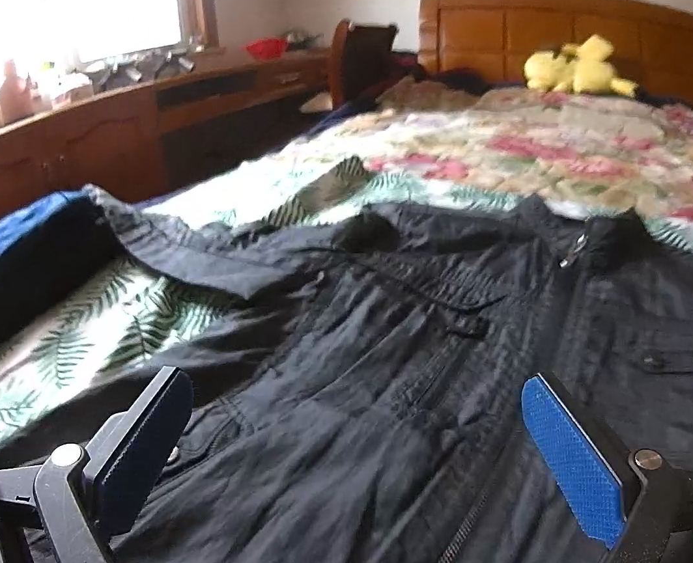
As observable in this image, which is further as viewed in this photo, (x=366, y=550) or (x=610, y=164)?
(x=610, y=164)

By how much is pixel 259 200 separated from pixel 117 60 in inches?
44.11

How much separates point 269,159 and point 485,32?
131.0 centimetres

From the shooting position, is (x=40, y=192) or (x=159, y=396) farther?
(x=40, y=192)

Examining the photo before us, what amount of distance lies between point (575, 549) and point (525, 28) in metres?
1.88

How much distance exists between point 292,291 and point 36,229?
342 mm

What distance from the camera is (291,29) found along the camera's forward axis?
2.01 m

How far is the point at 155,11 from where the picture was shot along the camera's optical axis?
142.9 centimetres

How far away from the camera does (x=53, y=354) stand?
31.5cm

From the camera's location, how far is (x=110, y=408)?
0.23 meters

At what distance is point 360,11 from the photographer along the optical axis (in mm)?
1804

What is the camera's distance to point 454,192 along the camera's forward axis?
59.2 centimetres

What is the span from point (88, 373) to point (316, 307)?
0.687 ft

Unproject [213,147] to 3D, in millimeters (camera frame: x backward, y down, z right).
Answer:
(-1380, -494, -500)

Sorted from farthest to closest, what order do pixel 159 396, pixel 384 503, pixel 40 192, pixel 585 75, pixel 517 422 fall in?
pixel 585 75, pixel 40 192, pixel 517 422, pixel 384 503, pixel 159 396

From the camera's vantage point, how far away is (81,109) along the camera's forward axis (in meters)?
0.90

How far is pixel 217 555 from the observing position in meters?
0.15

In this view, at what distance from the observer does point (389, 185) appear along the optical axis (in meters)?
0.64

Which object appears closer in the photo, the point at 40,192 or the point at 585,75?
the point at 40,192

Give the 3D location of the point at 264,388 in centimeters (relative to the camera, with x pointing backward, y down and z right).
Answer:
(-27.5, 7.6, -5.8)

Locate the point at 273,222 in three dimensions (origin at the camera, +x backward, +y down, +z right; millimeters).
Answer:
(-531, -79, -98)

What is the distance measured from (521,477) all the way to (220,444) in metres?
0.18

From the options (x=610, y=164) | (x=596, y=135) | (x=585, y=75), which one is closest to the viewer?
(x=610, y=164)
